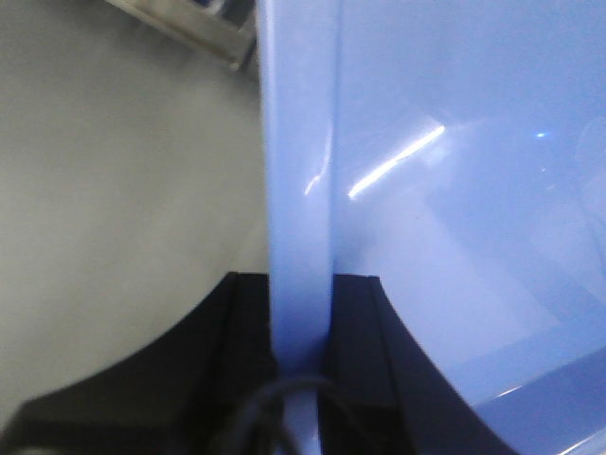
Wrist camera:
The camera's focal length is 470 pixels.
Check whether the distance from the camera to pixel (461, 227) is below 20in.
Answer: Yes.
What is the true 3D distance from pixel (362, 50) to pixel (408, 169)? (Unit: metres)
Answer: 0.042
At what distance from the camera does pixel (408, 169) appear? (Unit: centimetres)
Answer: 16.0
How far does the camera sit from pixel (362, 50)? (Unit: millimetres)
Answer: 147
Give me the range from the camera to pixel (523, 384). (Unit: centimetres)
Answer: 21.4
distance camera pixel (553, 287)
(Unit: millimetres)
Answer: 195
